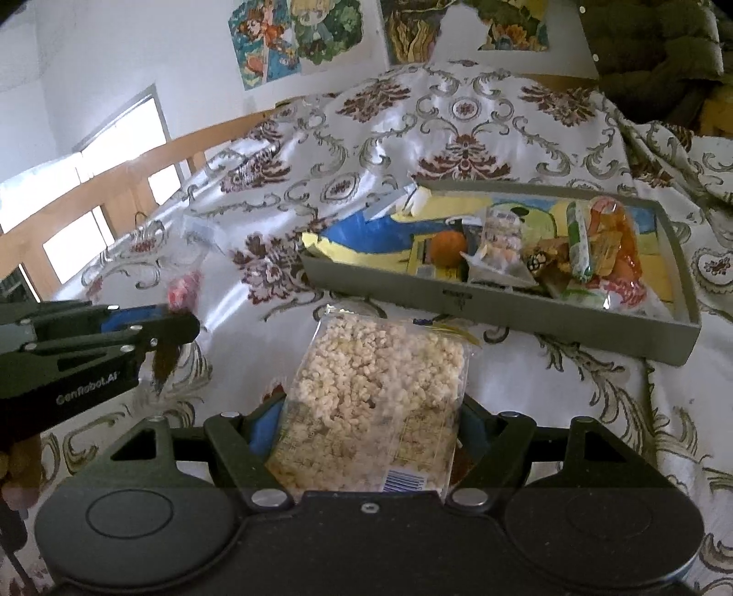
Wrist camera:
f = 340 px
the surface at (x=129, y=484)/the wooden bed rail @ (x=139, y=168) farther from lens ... the wooden bed rail @ (x=139, y=168)
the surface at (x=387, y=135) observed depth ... 55.9 cm
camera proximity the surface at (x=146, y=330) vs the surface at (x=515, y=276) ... the surface at (x=146, y=330)
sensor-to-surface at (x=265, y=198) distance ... 50.6 cm
